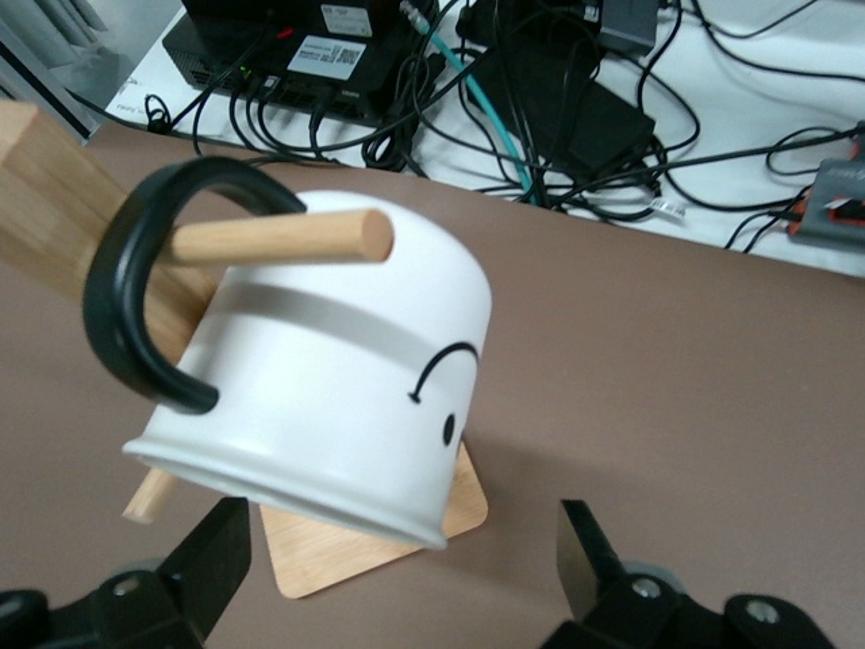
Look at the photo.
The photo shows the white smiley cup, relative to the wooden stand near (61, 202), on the right.
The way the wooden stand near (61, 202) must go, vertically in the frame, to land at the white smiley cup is down.
